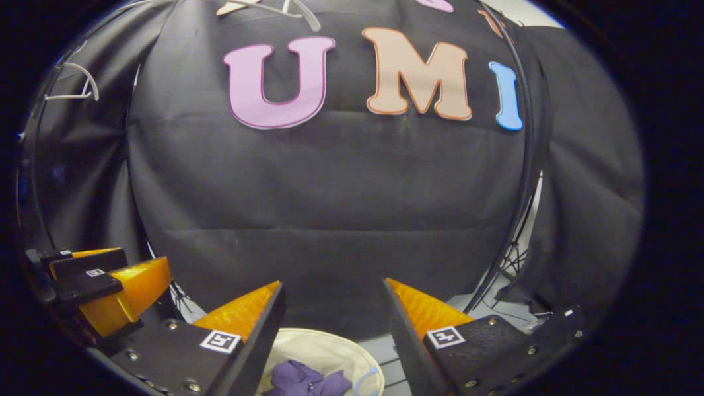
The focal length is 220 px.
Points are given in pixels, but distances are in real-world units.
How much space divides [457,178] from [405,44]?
45.6 centimetres

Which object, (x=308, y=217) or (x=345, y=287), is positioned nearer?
(x=308, y=217)

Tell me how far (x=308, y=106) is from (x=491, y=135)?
1.878 feet

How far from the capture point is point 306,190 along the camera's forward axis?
509mm

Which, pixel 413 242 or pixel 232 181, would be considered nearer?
pixel 232 181

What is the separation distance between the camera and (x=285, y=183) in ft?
1.626

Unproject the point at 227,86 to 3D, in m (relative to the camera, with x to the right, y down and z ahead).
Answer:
(-0.314, -0.335, 0.405)

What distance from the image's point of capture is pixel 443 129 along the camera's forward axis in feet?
1.723

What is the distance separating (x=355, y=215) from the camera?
547 mm

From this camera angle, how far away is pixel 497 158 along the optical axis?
0.581m

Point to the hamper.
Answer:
(329, 348)

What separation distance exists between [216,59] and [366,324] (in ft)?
3.787

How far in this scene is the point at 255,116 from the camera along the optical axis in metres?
0.444

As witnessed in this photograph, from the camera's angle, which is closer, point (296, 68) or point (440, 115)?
point (296, 68)

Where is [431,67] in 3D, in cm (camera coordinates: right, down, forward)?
(23.3, -40.7, 44.9)

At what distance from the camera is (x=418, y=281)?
2.192ft

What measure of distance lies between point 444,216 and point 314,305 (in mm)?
535

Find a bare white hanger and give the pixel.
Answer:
(263, 2)

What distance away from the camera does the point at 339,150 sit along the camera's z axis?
19.65 inches
